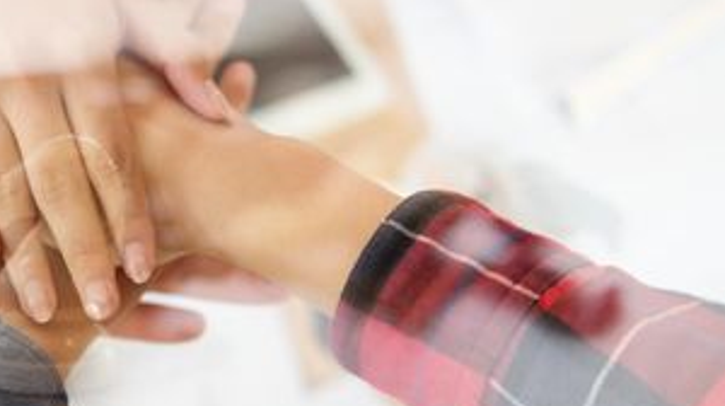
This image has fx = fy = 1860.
Operator: Depth to the shirt cuff at (443,305), please.
Robot: About 818 millimetres from the camera.
Operator: So how far away from us is point (631,399) in this picture?
Robot: Around 766 millimetres.
Operator: which one is more distant point (95,83) or point (511,383)
Robot: Farther: point (95,83)
Operator: Depth estimate for point (443,276), please.
Robot: Roughly 821 millimetres from the viewpoint.
Operator: Tell me the distance between point (631,399) and the shirt cuff at (443,305).
Robot: Looks like 95 millimetres.
